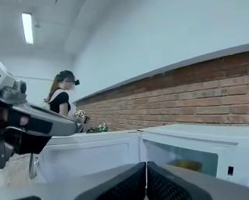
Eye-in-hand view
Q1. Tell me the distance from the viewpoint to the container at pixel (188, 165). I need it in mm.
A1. Looks like 405 mm.

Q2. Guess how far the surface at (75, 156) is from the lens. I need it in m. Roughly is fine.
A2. 0.35 m from the camera.

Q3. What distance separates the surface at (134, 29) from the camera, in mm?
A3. 1189 mm, roughly.

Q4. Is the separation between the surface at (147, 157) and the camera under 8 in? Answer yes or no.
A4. no

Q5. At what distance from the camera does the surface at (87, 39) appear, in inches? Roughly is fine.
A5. Its depth is about 110 in.

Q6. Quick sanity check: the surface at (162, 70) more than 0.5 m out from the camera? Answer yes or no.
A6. yes

